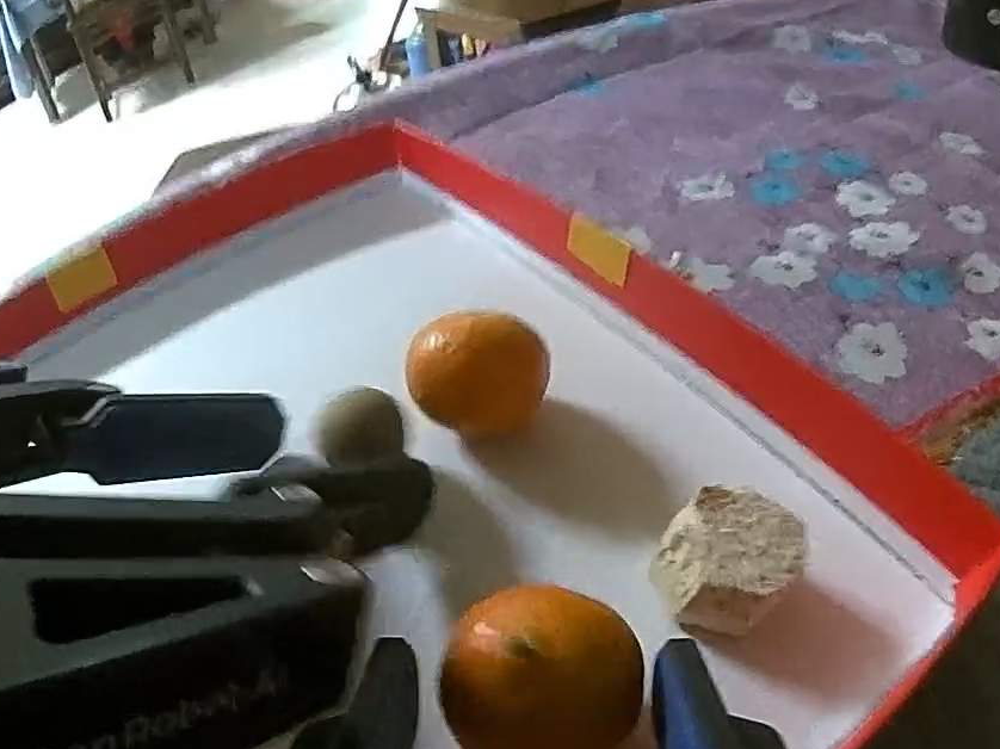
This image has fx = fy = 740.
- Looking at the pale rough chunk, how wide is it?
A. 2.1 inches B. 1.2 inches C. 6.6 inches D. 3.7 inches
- B. 1.2 inches
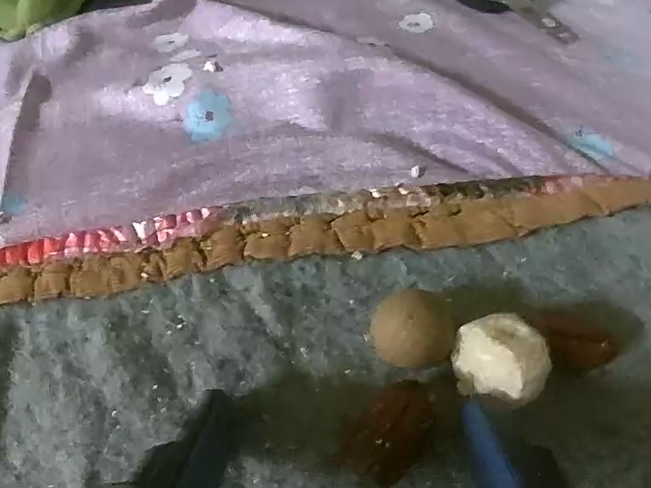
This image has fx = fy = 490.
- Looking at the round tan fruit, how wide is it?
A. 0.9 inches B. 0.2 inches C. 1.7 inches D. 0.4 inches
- A. 0.9 inches
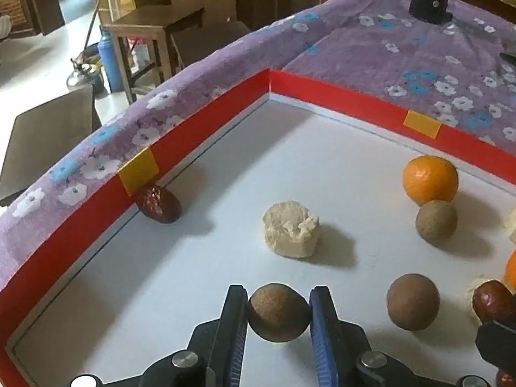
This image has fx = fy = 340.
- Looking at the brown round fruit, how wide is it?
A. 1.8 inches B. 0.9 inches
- B. 0.9 inches
